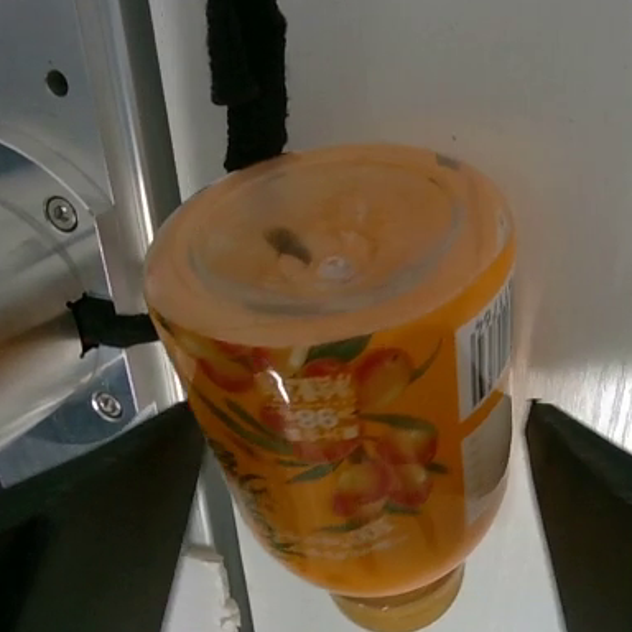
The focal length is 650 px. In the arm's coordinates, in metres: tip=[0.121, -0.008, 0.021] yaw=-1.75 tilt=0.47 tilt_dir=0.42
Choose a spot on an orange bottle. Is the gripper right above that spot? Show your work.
Orange bottle: pixel (354, 384)
Spot straight below the gripper: (362, 413)
Error right in the image ~ 0.014 m
Error up in the image ~ 0.037 m
Image right, in the arm's axes = (cos(yaw), sin(yaw)) = (cos(-1.75), sin(-1.75)) = (-0.178, -0.984)
Image up, in the arm's axes = (-sin(yaw), cos(yaw)) = (0.984, -0.178)
Move = error right * image right + error up * image up = 0.014 * (-0.178, -0.984) + 0.037 * (0.984, -0.178) = (0.034, -0.020) m
Target = tip + move = (0.121, -0.008) + (0.034, -0.020) = (0.155, -0.028) m
Distance to move = sqrt(0.034**2 + (-0.020)**2) = 0.039 m
Lined up (within 0.02 m)? 0.039 >= 0.02, so no
